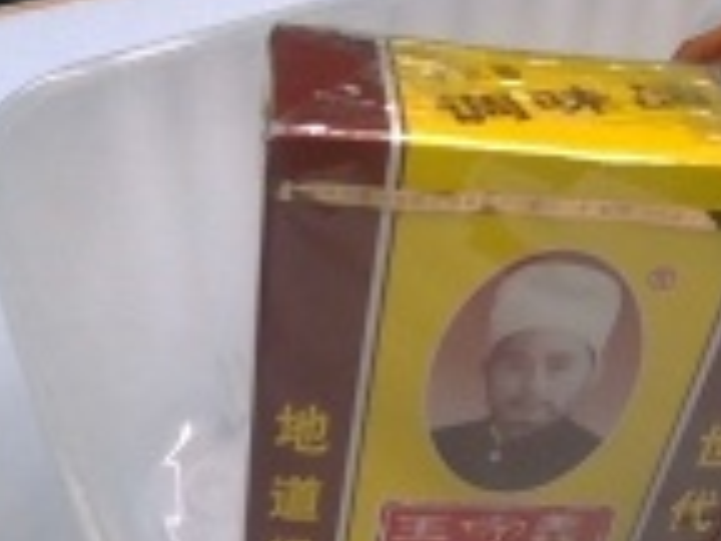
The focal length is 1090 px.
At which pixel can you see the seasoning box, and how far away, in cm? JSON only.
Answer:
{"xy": [523, 413], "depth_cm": 11.7}

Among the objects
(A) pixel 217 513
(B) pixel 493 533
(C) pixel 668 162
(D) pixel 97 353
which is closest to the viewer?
(C) pixel 668 162

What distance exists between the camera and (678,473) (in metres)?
0.124

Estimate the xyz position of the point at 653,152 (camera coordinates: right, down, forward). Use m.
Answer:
(0.027, -0.011, 0.101)

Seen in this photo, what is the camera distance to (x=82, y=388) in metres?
0.201

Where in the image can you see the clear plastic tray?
(122, 242)

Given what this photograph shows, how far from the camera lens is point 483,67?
0.112 metres

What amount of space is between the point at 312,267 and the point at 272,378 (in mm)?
15

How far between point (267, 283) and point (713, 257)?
0.142ft

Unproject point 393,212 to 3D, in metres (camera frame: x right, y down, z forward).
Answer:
(0.003, -0.005, 0.102)

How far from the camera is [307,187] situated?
0.100 m

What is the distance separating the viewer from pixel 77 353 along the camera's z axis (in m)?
0.194

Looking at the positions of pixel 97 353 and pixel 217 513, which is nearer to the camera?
pixel 97 353

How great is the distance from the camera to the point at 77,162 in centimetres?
18.9

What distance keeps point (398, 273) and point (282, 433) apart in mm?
24

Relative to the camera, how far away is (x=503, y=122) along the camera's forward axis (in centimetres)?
10.2

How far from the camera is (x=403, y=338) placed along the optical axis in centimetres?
11.1

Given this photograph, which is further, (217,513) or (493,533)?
(217,513)

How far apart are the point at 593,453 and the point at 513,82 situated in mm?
42
